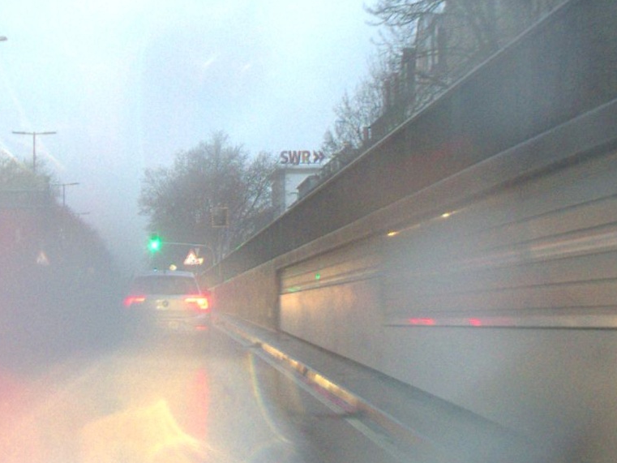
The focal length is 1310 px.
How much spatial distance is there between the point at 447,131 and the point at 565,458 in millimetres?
5317

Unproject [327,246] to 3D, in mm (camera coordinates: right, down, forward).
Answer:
(274, 232, 20454)

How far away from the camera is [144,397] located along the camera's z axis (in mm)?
22435

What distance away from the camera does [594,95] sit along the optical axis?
992cm

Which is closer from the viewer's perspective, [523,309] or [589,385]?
[589,385]

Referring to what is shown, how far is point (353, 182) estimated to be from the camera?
19.9 meters

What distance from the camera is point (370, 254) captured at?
685 inches

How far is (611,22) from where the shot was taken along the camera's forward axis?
9.53 meters

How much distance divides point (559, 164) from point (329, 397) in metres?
6.92

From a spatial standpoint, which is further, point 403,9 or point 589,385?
point 403,9

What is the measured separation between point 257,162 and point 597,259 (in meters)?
63.9

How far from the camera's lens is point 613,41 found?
938cm

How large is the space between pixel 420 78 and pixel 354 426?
94.9 ft

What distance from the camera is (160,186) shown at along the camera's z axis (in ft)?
238

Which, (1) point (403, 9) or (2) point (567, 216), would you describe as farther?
(1) point (403, 9)

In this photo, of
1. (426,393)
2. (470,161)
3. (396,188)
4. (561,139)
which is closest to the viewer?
(561,139)

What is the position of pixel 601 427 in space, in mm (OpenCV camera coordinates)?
(1914, 1232, 8878)

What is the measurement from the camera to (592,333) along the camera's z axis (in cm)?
901

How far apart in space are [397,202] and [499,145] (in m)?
4.78

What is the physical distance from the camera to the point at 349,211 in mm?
20972

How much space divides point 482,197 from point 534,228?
4.91 ft

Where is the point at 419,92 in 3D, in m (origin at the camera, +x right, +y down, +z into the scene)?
(3.51, -4.23, 42.48)

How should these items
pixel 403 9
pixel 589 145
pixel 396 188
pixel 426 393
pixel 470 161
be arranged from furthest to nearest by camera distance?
pixel 403 9, pixel 396 188, pixel 426 393, pixel 470 161, pixel 589 145
